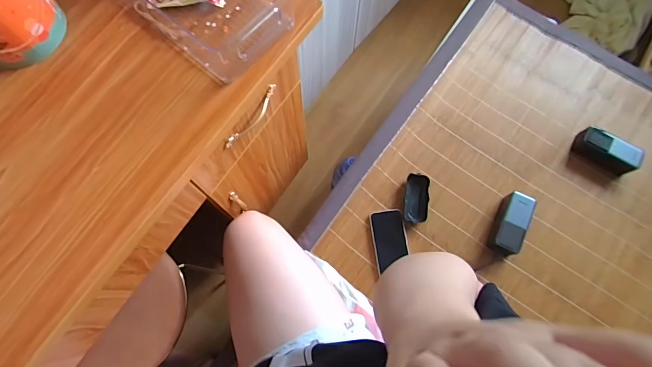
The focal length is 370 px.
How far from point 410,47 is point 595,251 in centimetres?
96.2

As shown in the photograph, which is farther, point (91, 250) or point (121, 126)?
point (121, 126)

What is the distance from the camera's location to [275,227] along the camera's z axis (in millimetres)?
722

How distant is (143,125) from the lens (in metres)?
0.507

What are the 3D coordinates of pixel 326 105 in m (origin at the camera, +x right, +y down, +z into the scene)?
(0.003, -0.279, 1.315)

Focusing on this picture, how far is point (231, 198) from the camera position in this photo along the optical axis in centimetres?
74.8

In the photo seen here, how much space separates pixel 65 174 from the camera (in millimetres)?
482

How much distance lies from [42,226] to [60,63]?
0.792ft

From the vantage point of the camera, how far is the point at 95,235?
1.507ft

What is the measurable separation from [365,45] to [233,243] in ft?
3.966

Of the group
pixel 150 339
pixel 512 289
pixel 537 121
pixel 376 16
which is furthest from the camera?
pixel 376 16

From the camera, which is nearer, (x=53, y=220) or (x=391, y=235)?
(x=53, y=220)

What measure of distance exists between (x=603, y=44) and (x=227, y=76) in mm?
1484

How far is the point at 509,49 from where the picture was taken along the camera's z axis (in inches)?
36.52

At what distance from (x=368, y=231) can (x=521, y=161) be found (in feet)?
1.265

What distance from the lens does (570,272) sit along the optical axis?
82.3 cm

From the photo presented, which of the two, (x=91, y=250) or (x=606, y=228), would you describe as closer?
(x=91, y=250)

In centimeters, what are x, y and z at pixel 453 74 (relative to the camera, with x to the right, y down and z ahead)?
(32.1, -27.4, 92.0)

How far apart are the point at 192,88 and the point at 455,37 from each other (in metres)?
0.697

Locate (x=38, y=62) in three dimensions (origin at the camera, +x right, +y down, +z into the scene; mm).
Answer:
(-421, -178, 535)

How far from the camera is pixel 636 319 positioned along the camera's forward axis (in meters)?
0.785

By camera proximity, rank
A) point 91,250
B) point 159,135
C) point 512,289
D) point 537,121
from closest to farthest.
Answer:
1. point 91,250
2. point 159,135
3. point 512,289
4. point 537,121

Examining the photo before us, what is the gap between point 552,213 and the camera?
85.3cm
